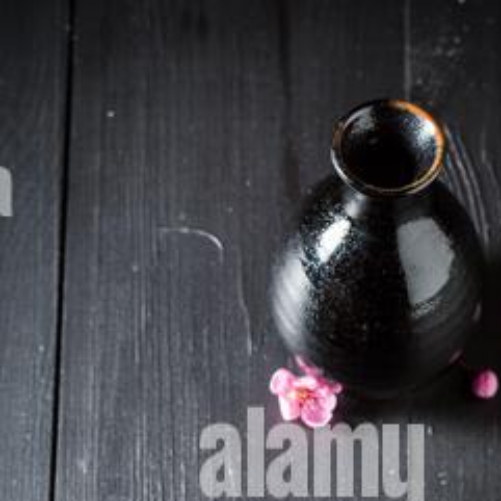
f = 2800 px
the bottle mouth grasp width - 0.041 m.
